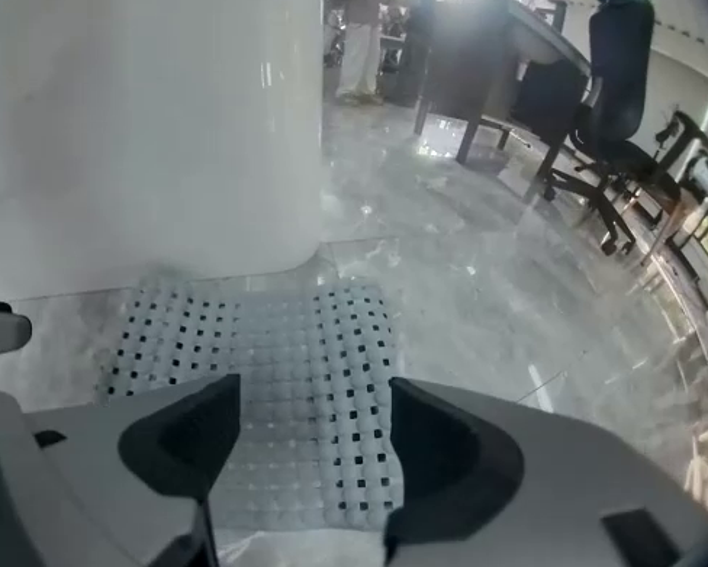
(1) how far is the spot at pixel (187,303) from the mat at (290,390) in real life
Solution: Just about 22.3 cm.
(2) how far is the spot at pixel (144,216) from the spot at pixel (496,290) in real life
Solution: Just about 65.6 cm.
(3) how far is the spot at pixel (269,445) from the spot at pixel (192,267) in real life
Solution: Just about 31.6 cm.
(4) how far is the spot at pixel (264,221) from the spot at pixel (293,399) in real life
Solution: Just about 26.1 cm.
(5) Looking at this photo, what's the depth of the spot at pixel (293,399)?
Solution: That's 26.2 cm.
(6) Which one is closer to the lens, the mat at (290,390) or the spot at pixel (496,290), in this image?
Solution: That's the mat at (290,390).
